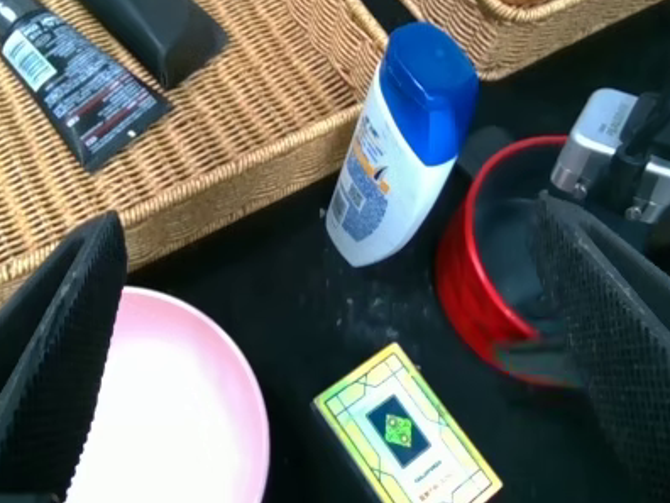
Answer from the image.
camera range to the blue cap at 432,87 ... 22.5 cm
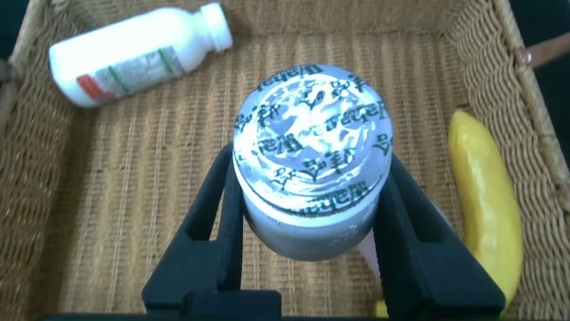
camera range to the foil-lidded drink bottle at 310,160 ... 7.9 cm
